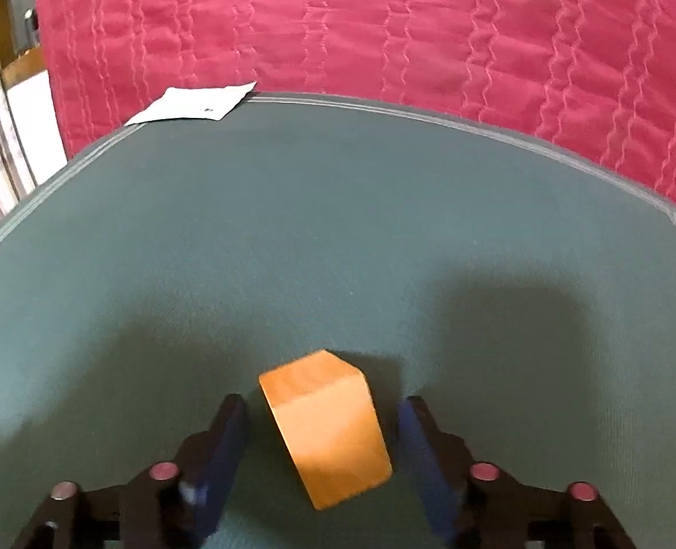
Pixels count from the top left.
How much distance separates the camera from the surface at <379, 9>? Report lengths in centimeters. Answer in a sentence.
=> In camera coordinates, the surface at <379, 9> has a depth of 33.2 centimeters.
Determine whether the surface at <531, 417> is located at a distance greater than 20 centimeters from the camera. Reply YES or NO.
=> NO
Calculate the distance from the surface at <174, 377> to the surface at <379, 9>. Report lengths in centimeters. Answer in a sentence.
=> The straight-line distance between the surface at <174, 377> and the surface at <379, 9> is 42.6 centimeters.
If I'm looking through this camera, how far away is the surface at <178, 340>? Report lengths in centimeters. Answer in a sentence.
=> The surface at <178, 340> has a depth from the camera of 14.7 centimeters.
